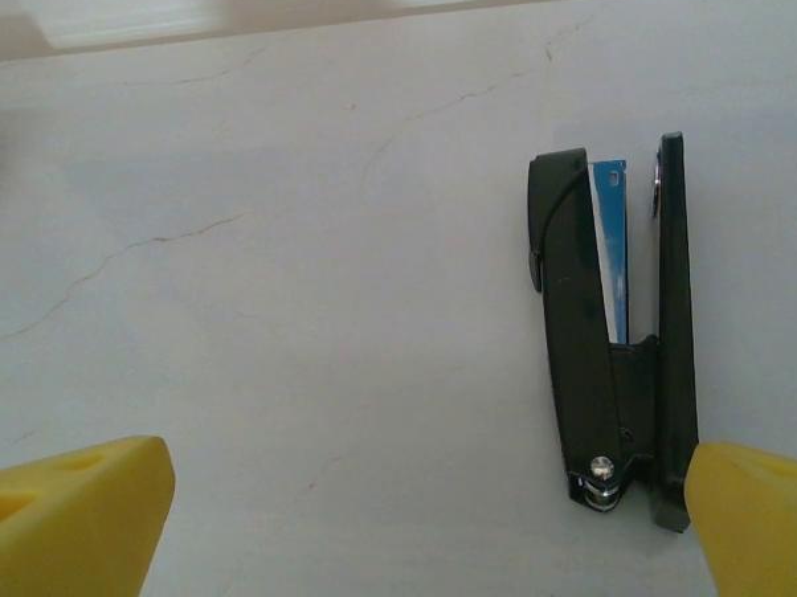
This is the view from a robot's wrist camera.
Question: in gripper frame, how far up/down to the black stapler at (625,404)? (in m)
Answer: It's 0.026 meters down.

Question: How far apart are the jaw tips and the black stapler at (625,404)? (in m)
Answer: 0.078 meters away.

